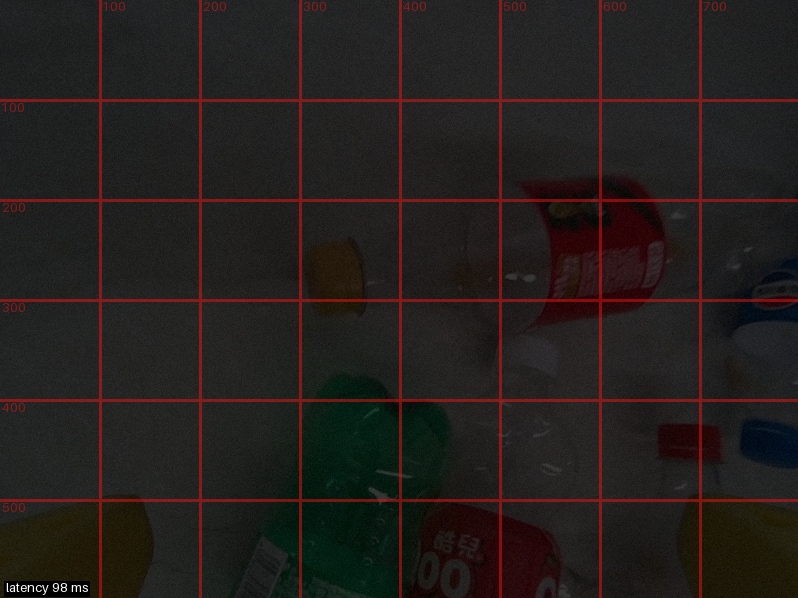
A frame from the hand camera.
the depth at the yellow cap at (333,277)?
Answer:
20.3 cm.
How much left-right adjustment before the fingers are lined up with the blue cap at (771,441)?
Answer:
Right 19.5 cm.
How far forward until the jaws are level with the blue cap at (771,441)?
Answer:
15.7 cm.
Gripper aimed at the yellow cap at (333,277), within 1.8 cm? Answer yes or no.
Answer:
No.
